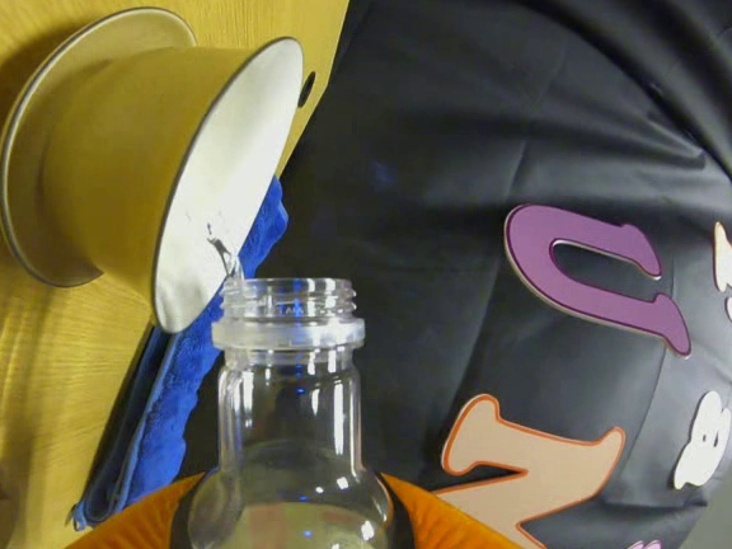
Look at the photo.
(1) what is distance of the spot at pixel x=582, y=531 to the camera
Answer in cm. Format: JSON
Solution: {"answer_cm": 46.8}
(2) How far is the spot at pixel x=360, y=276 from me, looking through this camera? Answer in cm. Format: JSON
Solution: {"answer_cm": 53.9}
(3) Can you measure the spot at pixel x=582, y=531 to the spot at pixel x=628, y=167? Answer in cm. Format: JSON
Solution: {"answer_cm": 74.6}
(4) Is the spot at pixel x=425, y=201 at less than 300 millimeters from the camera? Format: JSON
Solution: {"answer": false}
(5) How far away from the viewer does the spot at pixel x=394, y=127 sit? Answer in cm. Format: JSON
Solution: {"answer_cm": 61.4}
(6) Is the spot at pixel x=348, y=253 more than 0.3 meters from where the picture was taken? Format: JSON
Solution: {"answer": true}
